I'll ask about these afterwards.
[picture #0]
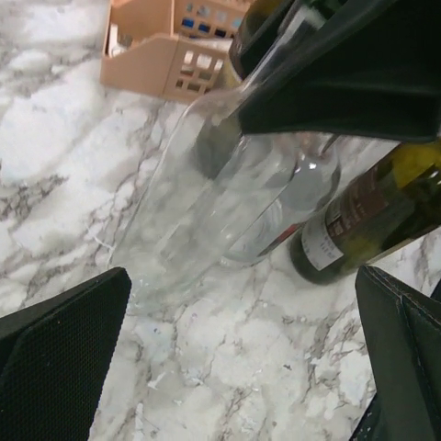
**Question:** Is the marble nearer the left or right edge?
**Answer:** Left

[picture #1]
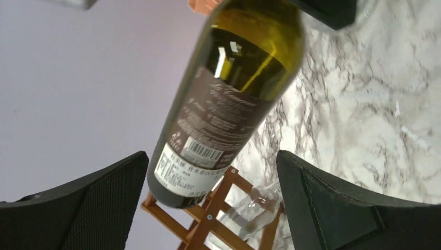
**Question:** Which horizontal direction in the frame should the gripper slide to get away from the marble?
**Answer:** Left

